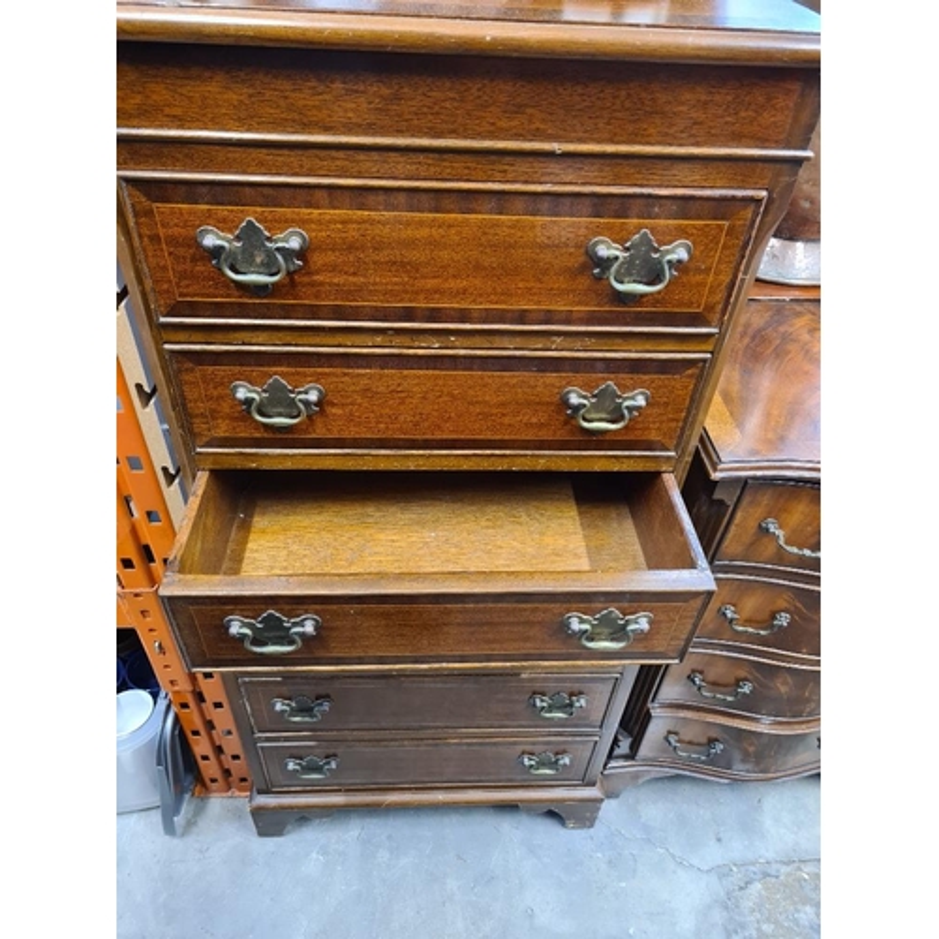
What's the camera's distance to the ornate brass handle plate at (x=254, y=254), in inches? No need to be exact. Its depth is about 32 in.
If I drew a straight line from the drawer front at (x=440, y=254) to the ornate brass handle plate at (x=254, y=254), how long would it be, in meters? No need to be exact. 0.16 m or so.
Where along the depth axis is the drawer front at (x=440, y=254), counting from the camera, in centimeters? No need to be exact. Around 83 cm.
